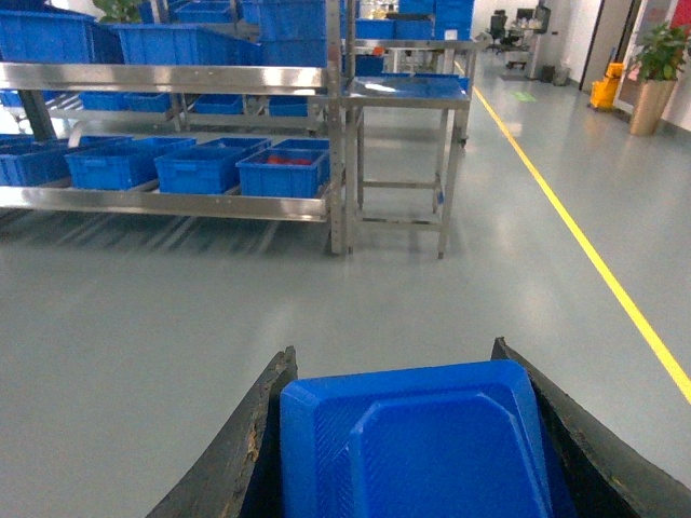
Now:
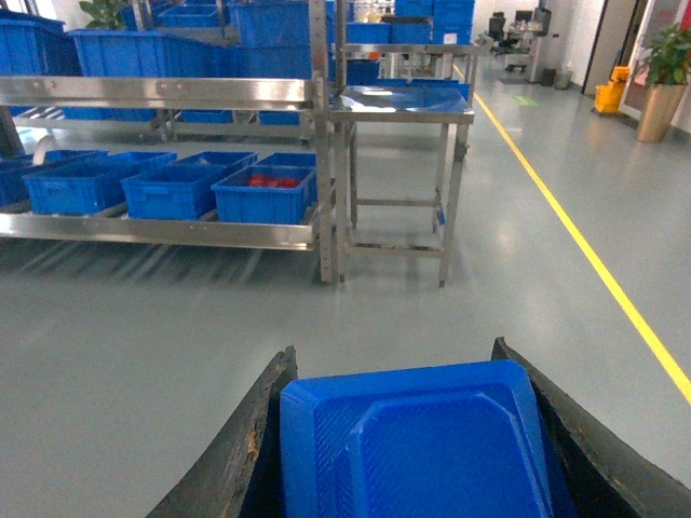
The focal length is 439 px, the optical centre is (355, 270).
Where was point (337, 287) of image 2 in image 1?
[346, 258]
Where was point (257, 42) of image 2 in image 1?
[275, 36]
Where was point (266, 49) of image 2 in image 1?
[284, 41]
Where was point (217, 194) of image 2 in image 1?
[241, 171]
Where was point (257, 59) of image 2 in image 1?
[275, 52]
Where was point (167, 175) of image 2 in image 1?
[191, 157]
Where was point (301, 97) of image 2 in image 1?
[318, 84]
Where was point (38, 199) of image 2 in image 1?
[78, 175]
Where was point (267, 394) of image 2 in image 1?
on the gripper
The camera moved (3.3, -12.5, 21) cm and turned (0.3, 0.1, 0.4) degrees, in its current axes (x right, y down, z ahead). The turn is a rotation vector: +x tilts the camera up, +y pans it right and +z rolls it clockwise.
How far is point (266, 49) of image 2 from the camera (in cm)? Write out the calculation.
Same point in image 1: (284, 41)
Lens distortion: small
With the camera's turn undone = (284, 41) rotated by (-0.3, -0.1, -0.4) degrees = (282, 44)
Disparity in x = 282 − 266 = 16 px
Pixels from centre = 282 − 355 = -73 px
Depth = (focal length × move right − pixels from centre × move ahead) / disparity = (439 × 3.3 − (-73) × 21) / 16 = (1448.7 − (-1533)) / 16 = 2981.7 / 16 = 186.4 cm
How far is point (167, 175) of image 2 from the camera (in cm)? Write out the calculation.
Same point in image 1: (191, 157)
Lens distortion: small
With the camera's turn undone = (191, 157) rotated by (-0.3, -0.1, -0.4) degrees = (190, 161)
Disparity in x = 190 − 167 = 23 px
Pixels from centre = 190 − 355 = -165 px
Depth = (focal length × move right − pixels from centre × move ahead) / disparity = (439 × 3.3 − (-165) × 21) / 23 = (1448.7 − (-3465)) / 23 = 4913.7 / 23 = 213.6 cm
